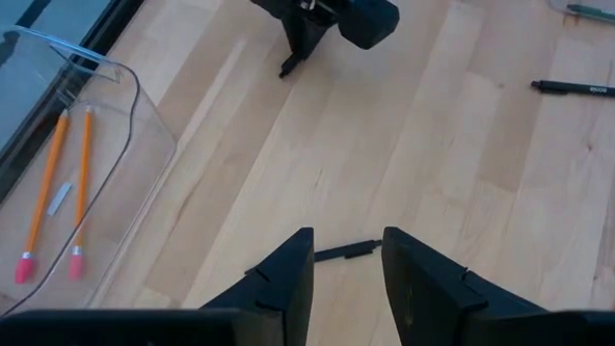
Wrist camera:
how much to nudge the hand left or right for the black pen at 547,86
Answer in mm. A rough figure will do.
265 millimeters right.

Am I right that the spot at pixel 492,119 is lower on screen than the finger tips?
No.

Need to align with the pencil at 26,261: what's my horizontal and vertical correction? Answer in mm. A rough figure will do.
313 millimeters left, 132 millimeters down.

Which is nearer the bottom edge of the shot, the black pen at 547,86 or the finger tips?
The finger tips.

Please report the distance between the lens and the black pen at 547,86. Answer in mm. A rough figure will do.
398 millimeters.

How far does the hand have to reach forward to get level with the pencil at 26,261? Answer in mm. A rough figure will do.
202 millimeters.

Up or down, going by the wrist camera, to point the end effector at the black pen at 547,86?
Up.

